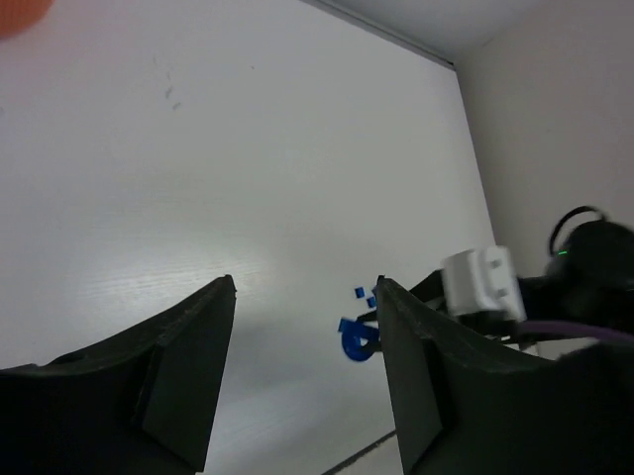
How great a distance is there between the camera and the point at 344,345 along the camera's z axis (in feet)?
1.270

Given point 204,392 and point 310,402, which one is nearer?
point 204,392

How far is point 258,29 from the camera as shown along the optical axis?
0.560 metres

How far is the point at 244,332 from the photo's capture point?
45.0cm

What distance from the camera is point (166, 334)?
9.0 cm

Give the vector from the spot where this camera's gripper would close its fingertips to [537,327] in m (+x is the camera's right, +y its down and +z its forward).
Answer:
(0.172, 0.050, 0.145)

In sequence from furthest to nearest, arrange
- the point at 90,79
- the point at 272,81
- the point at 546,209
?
the point at 546,209 → the point at 272,81 → the point at 90,79

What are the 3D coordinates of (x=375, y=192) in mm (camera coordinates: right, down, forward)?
(94, -77, 662)

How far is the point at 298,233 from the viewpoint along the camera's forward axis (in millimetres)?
533

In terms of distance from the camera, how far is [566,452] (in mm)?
41

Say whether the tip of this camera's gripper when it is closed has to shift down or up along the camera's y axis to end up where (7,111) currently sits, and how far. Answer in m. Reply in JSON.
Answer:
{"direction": "up", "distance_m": 0.132}

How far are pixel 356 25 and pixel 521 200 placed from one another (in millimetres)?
564

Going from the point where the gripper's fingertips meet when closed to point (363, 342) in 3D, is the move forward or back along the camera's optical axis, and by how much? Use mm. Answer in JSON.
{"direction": "forward", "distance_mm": 241}

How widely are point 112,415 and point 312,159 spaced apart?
0.534m

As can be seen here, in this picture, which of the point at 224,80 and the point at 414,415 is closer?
the point at 414,415

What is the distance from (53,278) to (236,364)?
20.1 centimetres

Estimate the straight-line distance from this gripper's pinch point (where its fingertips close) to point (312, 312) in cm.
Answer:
38.1

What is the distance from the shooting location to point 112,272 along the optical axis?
0.372 meters

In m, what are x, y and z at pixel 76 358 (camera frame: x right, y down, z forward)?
(-0.048, 0.024, 0.075)

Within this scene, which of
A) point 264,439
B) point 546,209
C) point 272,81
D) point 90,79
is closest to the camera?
point 90,79

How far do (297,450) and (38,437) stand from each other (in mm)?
469

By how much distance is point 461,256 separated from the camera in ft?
0.880

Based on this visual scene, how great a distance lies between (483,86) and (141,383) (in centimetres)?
110.4

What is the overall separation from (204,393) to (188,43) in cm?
48.3

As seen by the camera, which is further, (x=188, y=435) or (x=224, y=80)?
(x=224, y=80)

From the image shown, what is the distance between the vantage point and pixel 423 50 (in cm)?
90.8

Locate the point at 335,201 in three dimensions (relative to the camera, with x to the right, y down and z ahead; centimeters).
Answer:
(2.2, -5.6, 59.3)
